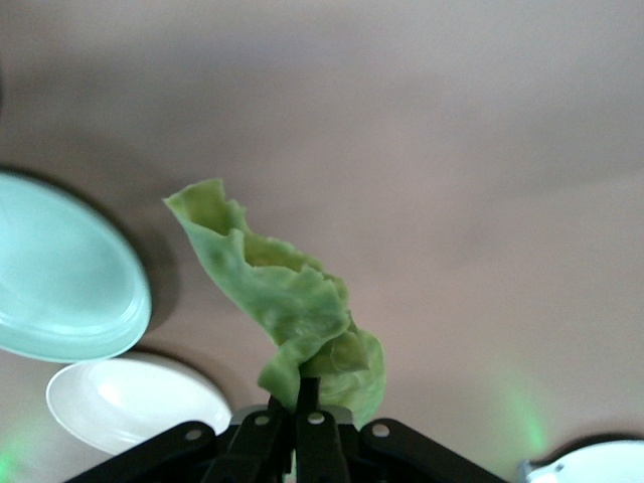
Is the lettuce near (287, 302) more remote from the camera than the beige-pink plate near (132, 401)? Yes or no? No
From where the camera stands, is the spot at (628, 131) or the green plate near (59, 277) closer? The spot at (628, 131)
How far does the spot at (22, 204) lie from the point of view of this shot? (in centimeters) 28.5 centimeters
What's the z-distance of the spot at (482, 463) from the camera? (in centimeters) 48.8 centimeters
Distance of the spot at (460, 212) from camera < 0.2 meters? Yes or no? No
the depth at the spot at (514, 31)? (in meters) 0.218 meters
